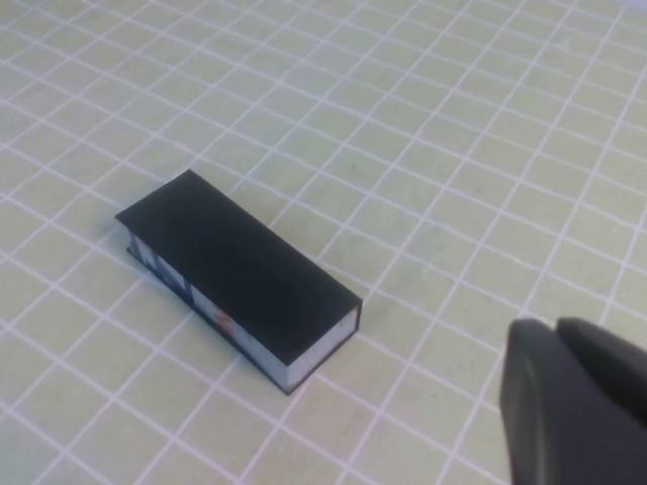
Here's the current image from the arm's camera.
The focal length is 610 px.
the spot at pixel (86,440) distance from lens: 36.4 cm
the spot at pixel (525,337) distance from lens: 10.8 cm
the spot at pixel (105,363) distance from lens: 39.8 cm
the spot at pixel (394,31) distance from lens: 65.0 cm
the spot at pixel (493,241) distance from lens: 47.0 cm
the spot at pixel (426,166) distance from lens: 52.4 cm
